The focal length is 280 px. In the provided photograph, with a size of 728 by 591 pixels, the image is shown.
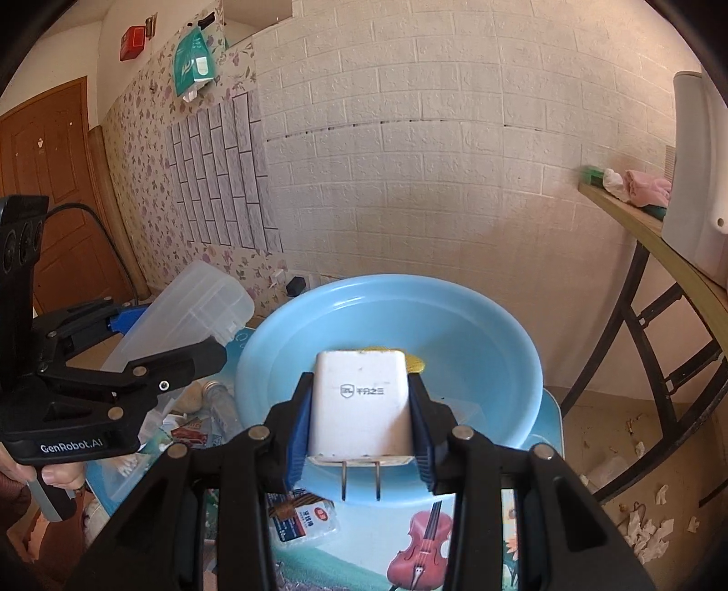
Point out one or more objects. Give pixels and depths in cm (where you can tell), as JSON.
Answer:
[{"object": "picture-printed table", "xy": [364, 559]}, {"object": "basin", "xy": [478, 355], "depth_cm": 26.8}, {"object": "small bottle", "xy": [221, 400], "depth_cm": 25.7}, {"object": "white charger plug", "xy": [360, 414], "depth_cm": 9.6}]

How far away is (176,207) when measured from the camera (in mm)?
1088

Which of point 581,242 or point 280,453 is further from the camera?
point 581,242

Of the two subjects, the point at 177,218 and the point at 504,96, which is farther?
the point at 177,218

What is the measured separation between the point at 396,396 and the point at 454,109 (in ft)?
2.144

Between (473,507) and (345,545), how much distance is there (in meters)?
0.189

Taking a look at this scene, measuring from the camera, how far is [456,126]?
51.8cm

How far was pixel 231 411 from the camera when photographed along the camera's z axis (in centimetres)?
24.2

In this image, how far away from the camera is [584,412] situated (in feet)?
2.348

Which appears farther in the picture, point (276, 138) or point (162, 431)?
point (276, 138)

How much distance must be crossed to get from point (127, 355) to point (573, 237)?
2.623ft

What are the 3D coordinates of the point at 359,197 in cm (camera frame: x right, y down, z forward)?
(-0.6, -30.0, 72.7)

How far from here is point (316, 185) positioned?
2.475 feet

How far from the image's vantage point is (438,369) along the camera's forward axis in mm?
304

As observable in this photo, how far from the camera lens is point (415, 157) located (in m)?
0.604

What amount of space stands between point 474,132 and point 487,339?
51.4 cm

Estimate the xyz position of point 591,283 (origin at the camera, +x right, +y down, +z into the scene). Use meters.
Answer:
(0.613, -0.061, 0.558)

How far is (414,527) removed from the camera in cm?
17.2
